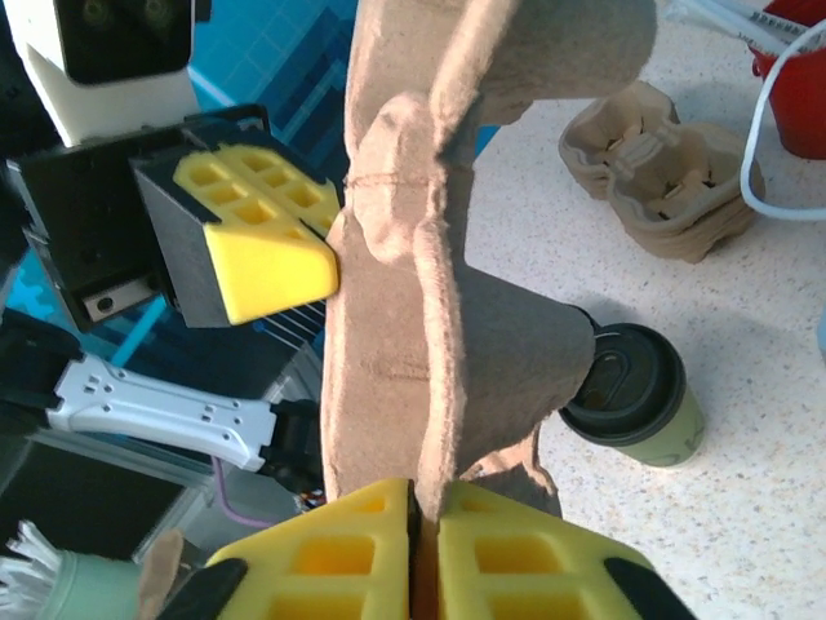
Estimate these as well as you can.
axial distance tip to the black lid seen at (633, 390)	20.1 centimeters
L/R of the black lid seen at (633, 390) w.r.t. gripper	Right
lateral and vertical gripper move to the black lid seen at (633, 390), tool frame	13.8 centimeters right and 11.4 centimeters down
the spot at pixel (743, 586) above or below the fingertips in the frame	Below
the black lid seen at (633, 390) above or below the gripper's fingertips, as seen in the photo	Above
